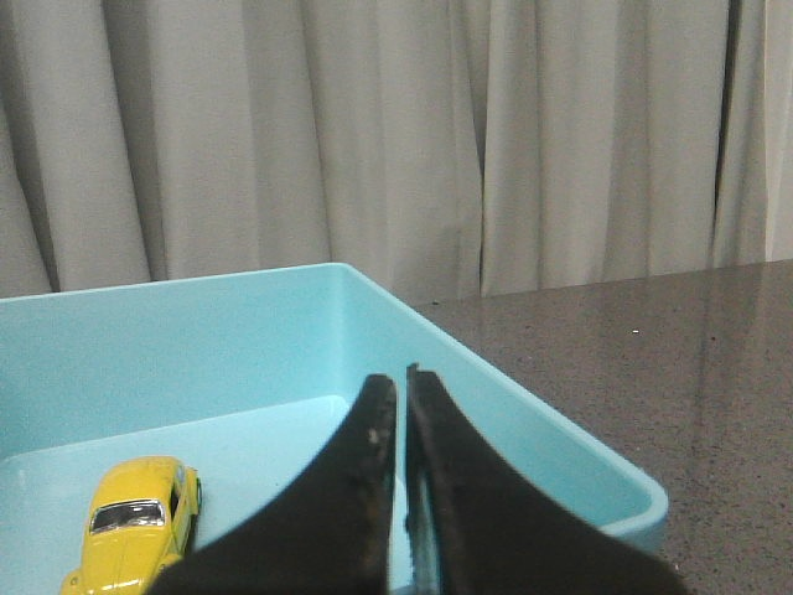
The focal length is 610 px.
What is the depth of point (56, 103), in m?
0.513
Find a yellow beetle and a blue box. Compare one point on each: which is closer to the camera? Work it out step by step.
Yellow beetle: at (146, 498), depth ~ 27.4 cm
Blue box: at (227, 372), depth ~ 40.9 cm
Compare the depths: 27.4 < 40.9
Closer: yellow beetle
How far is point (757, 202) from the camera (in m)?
0.817
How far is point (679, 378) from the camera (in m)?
0.489
